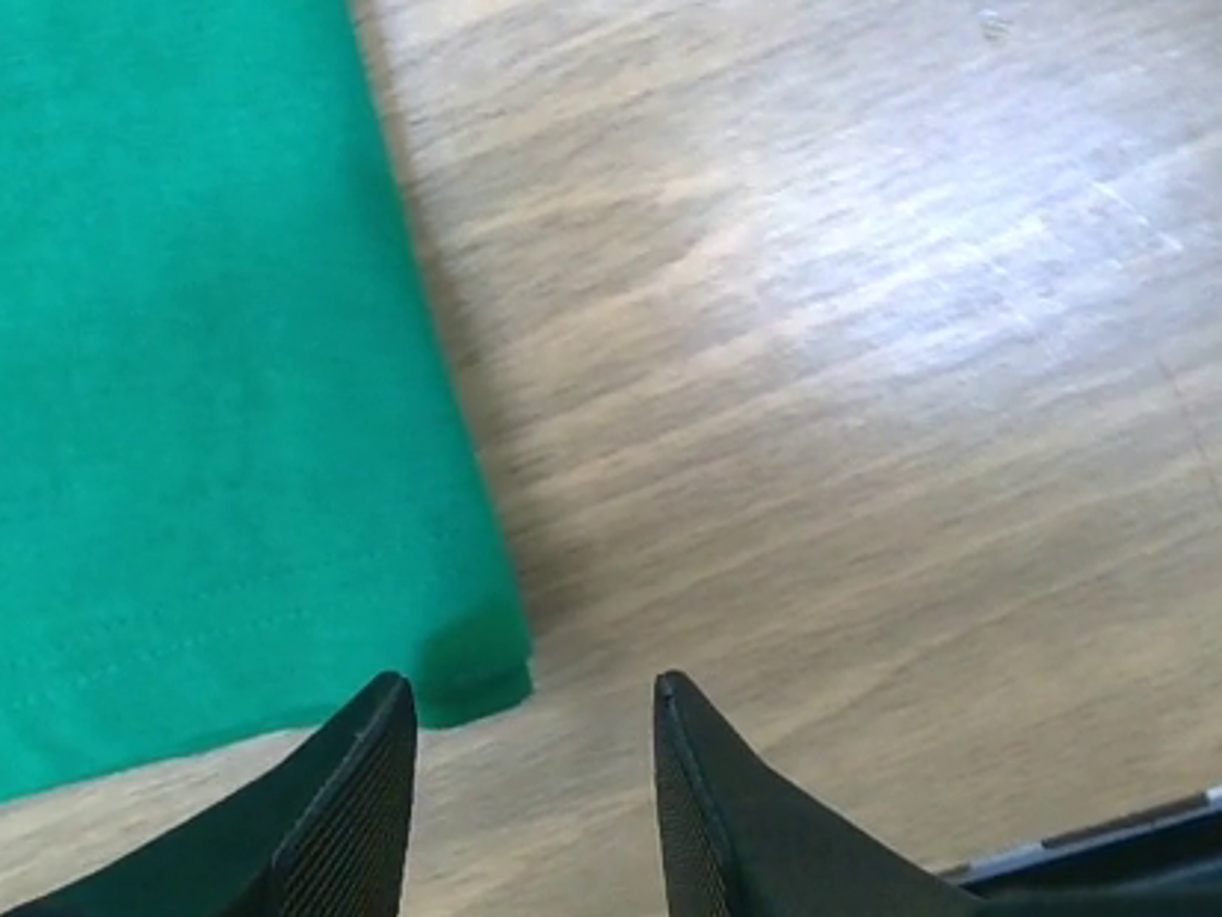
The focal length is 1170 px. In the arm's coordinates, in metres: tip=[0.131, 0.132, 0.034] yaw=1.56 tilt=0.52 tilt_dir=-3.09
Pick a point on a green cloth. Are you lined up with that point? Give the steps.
Green cloth: at (45, 448)
Going straight down, the gripper lands at: (541, 628)
Gap right in the image ≈ -0.068 m
Gap up in the image ≈ 0.029 m
Image right, in the arm's axes = (cos(yaw), sin(yaw)) = (cos(1.56), sin(1.56)) = (0.011, 1.000)
Image up, in the arm's axes = (-sin(yaw), cos(yaw)) = (-1.000, 0.011)
Move = gap right · image right + gap up · image up = -0.068 · (0.011, 1.000) + 0.029 · (-1.000, 0.011) = (-0.030, -0.068) m
Goal = tip + move = (0.131, 0.132) + (-0.030, -0.068) = (0.101, 0.064) m
Distance to move = √((-0.030)² + (-0.068)²) = 0.074 m
Lined up (within 0.02 m)? 0.074 ≥ 0.02, so no
